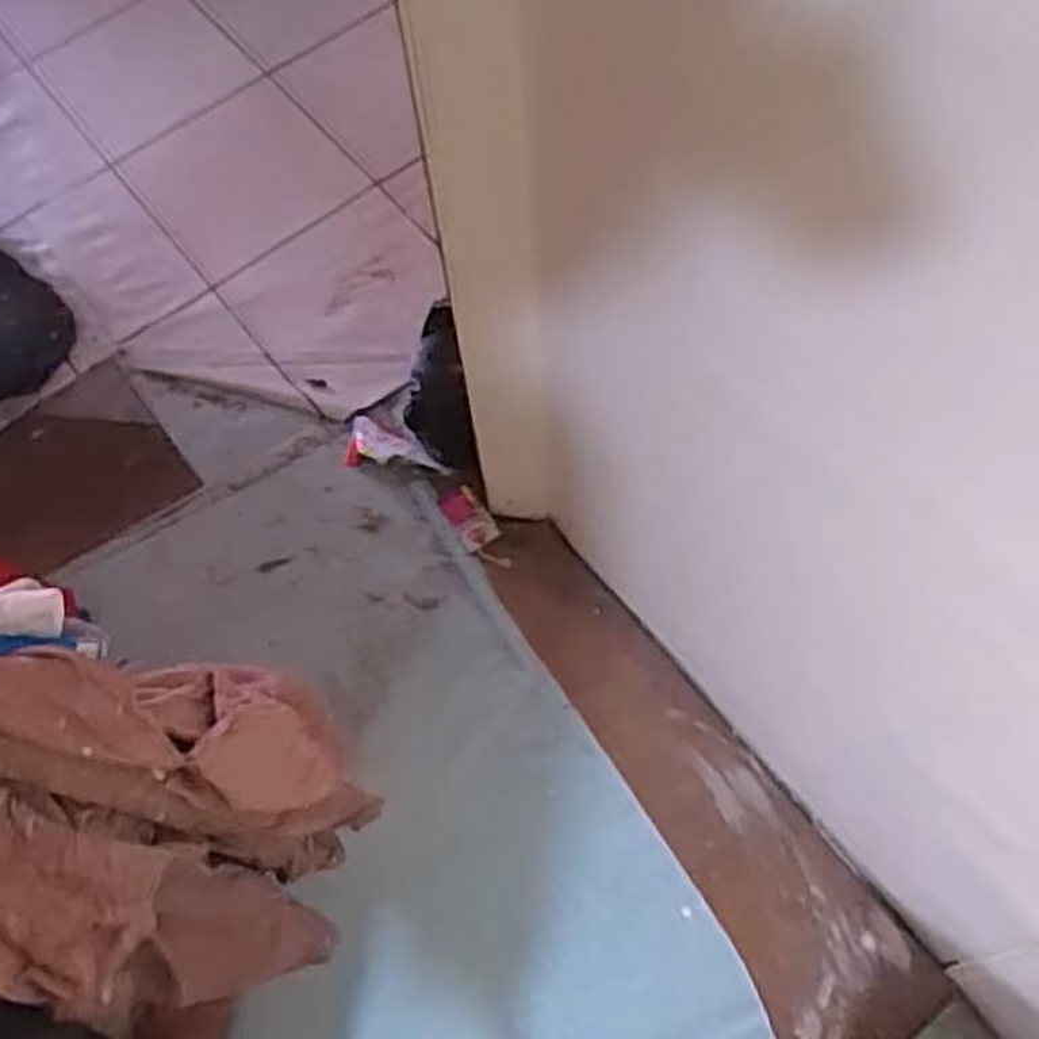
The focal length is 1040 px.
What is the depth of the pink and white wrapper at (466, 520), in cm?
126.8
